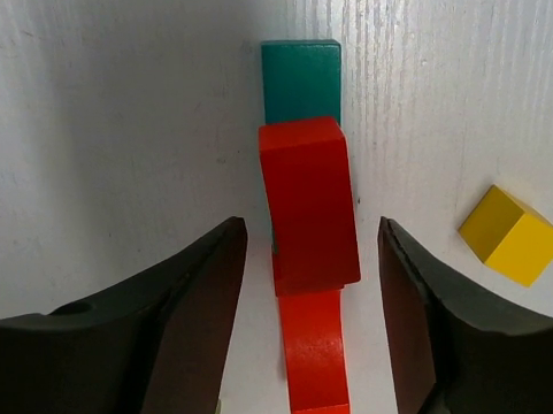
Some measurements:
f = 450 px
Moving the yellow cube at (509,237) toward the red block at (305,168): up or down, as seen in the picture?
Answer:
up
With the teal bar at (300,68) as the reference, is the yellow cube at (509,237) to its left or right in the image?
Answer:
right
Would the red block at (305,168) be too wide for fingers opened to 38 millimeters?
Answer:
no
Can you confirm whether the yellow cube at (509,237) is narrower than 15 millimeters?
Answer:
no
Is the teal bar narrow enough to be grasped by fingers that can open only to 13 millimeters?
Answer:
no
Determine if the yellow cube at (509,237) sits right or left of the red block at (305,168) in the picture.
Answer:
right
